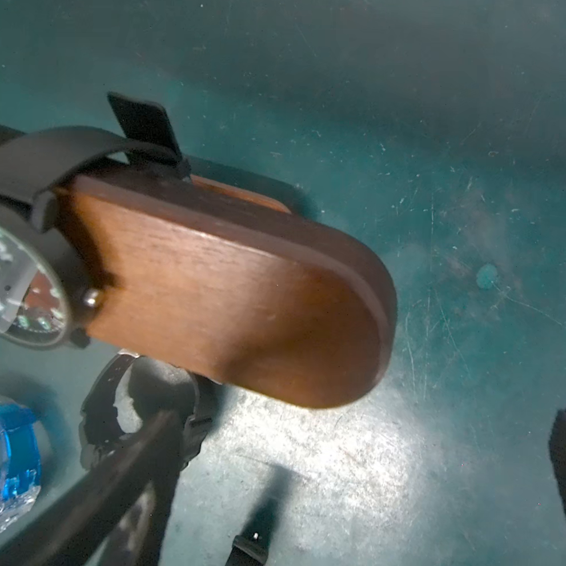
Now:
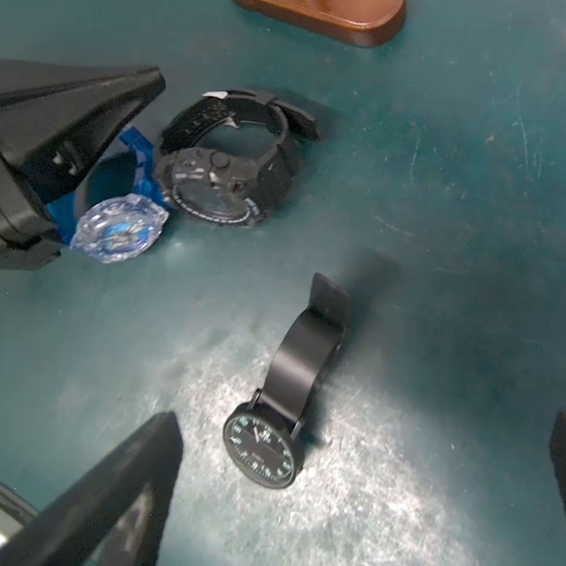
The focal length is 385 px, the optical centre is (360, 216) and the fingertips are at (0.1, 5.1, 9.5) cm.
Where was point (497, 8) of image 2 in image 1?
[387, 232]
